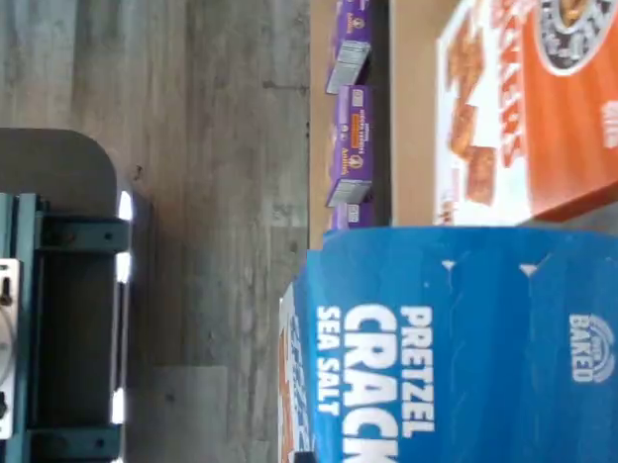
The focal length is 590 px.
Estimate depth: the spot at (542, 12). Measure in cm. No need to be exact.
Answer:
About 22 cm from the camera.
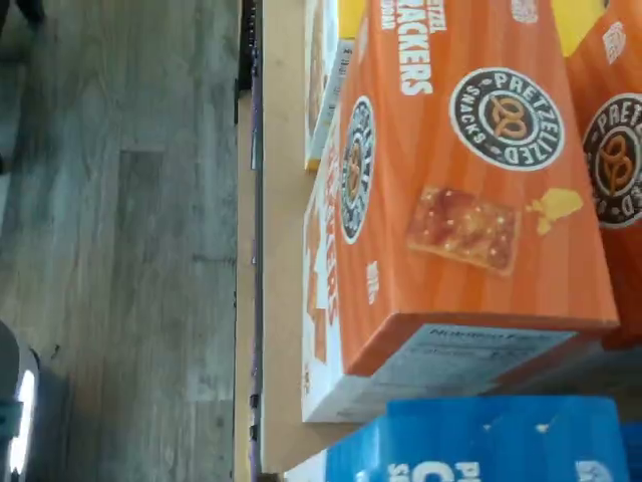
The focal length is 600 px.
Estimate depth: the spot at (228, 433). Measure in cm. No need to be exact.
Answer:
About 103 cm from the camera.
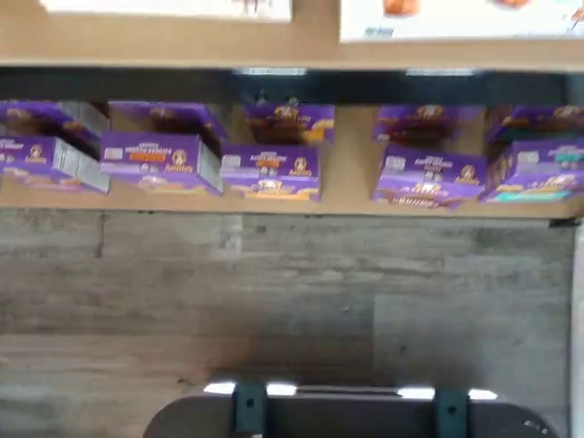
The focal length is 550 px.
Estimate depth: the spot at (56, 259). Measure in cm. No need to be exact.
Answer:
About 103 cm from the camera.
